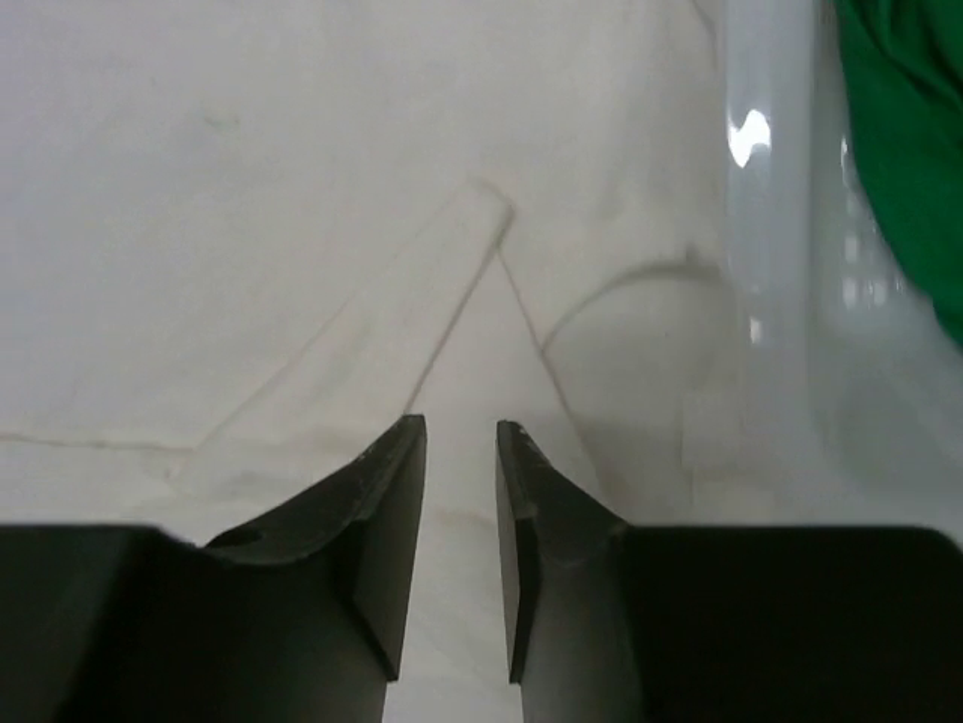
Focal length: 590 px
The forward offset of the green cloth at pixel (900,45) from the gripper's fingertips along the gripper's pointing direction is 11 centimeters.
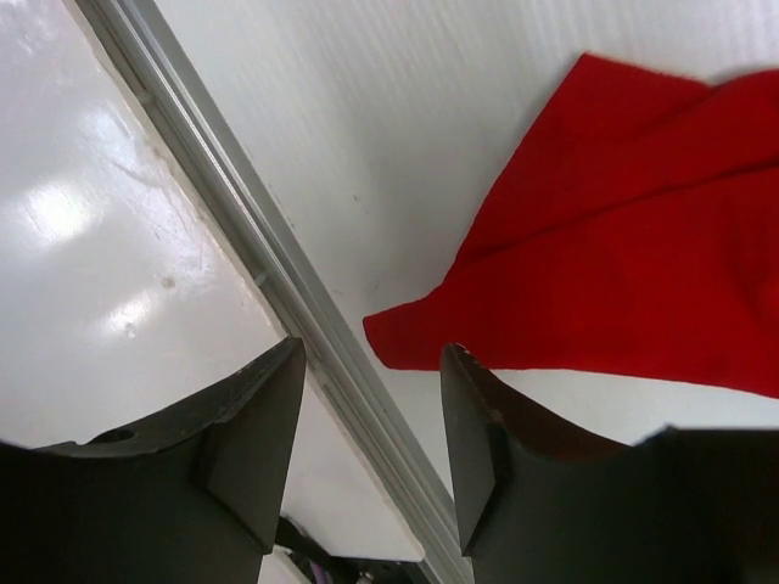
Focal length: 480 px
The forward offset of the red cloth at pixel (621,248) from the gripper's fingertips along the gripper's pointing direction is 3 centimeters.
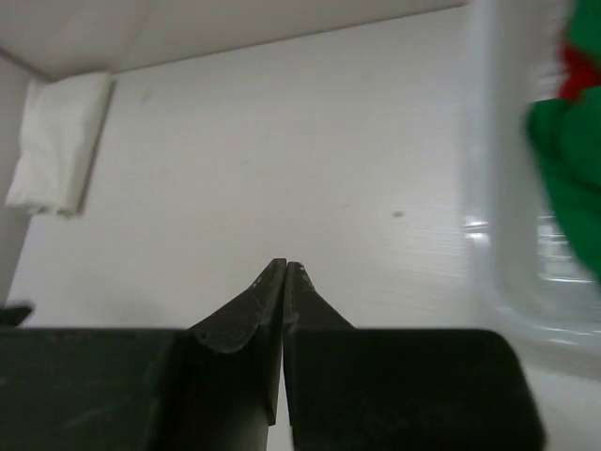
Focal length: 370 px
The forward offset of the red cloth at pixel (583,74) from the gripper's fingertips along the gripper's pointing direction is 17 centimeters.
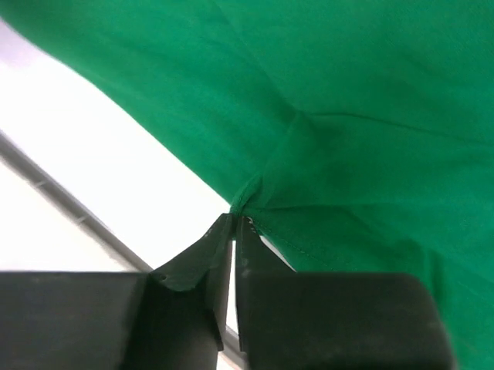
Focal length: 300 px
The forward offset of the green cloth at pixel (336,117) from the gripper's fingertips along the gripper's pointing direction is 3 centimeters.
